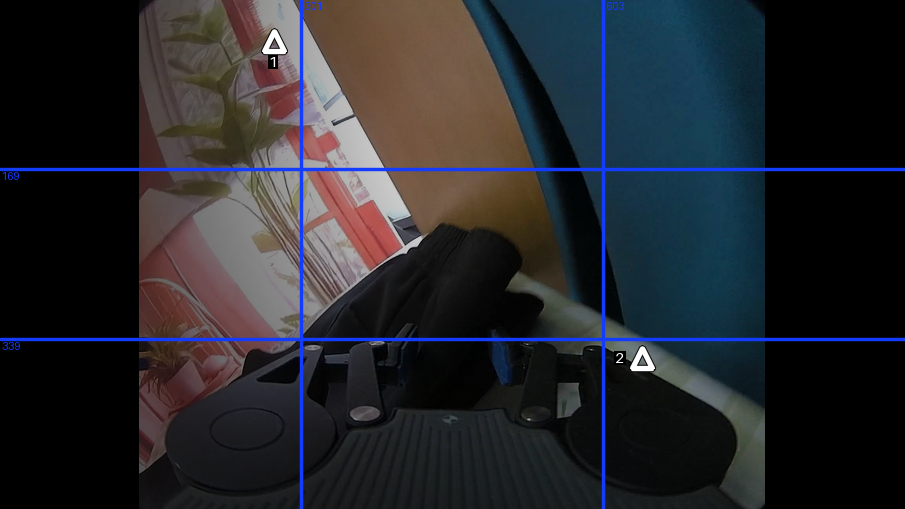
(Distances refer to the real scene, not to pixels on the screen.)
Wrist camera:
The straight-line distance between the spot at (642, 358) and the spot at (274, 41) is 83.2 cm.
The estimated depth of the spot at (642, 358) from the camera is 14.9 cm.
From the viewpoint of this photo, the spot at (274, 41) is 45.0 cm away.
